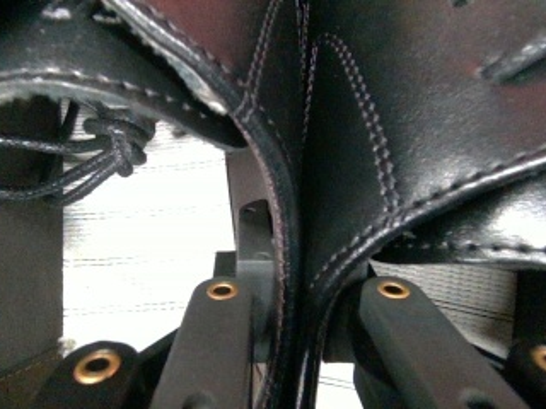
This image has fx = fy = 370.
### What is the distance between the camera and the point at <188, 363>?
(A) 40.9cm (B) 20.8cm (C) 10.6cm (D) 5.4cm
(D) 5.4cm

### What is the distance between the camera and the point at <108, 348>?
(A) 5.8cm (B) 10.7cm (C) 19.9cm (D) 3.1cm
(A) 5.8cm

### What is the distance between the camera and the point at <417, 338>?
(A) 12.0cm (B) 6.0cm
(B) 6.0cm

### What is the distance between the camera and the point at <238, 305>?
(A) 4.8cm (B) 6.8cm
(B) 6.8cm

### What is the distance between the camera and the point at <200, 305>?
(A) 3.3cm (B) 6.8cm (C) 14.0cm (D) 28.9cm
(B) 6.8cm

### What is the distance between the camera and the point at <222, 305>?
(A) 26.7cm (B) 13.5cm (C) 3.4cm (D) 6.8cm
(D) 6.8cm

